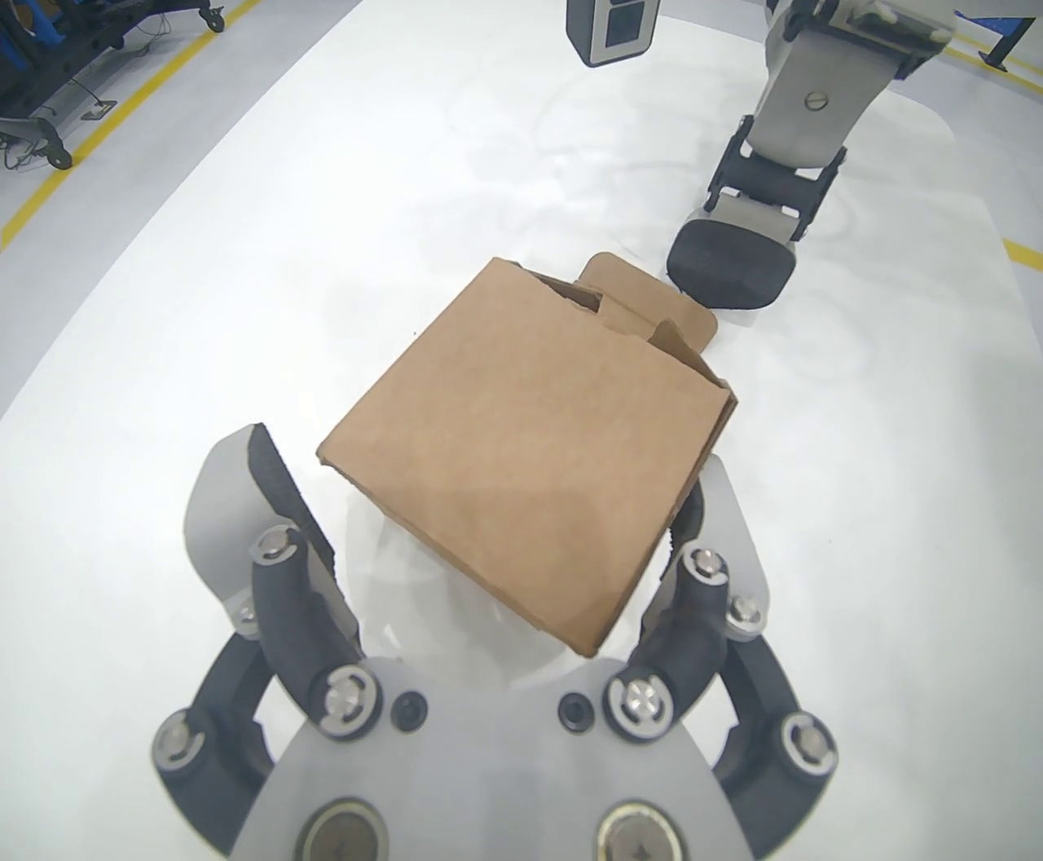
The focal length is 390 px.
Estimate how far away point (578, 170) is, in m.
0.256
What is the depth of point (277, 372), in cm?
19.2
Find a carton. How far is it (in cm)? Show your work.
Location: (531, 456)
Edges: (413, 343), (664, 531)
Size in the image = √((664 − 413)² + (531 − 343)²) = 314 px
True size ≈ 8.2 cm
Depth = focal length × true size ÷ size in the image = 390 × 8.2 ÷ 314 = 10.2 cm
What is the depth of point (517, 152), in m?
0.261
